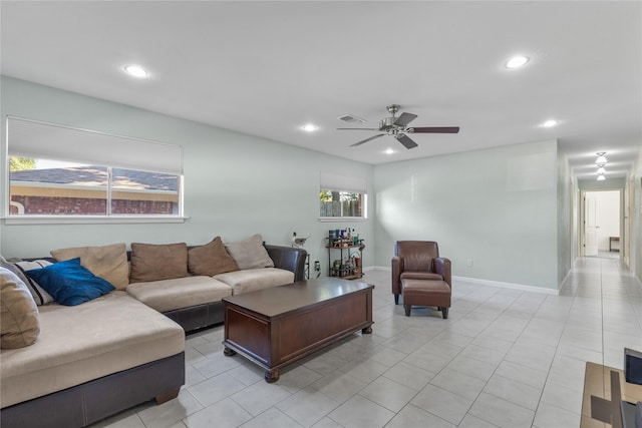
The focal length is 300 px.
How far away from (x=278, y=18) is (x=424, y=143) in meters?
3.75

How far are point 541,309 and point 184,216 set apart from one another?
4873mm

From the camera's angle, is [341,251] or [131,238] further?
[341,251]

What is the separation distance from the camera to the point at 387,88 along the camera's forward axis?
2945mm

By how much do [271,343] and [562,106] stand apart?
3.91 metres

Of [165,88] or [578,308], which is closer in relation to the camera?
[165,88]

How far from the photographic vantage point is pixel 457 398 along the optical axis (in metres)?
2.04

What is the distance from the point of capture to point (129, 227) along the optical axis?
350cm

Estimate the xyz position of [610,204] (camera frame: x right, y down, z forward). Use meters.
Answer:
(10.50, -0.33, 10.95)

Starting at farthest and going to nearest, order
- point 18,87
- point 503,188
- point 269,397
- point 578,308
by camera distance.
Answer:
point 503,188
point 578,308
point 18,87
point 269,397

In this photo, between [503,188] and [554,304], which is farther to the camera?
[503,188]

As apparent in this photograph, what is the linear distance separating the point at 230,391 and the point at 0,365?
1.24m

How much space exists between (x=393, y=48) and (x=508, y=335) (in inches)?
118

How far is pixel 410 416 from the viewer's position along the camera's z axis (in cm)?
185

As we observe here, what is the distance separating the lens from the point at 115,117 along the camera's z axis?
3396 millimetres

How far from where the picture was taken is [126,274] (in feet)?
10.2

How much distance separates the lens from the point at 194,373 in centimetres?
236

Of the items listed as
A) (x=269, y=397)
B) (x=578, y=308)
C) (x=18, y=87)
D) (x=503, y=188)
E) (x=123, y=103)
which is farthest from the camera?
(x=503, y=188)

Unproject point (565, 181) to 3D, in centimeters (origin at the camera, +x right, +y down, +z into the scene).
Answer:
(484, -64, 598)

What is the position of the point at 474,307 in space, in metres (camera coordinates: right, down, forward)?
(2.10, 1.27, 4.11)

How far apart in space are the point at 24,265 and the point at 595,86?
536cm

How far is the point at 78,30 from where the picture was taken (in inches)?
82.2

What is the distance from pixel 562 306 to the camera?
13.6 feet
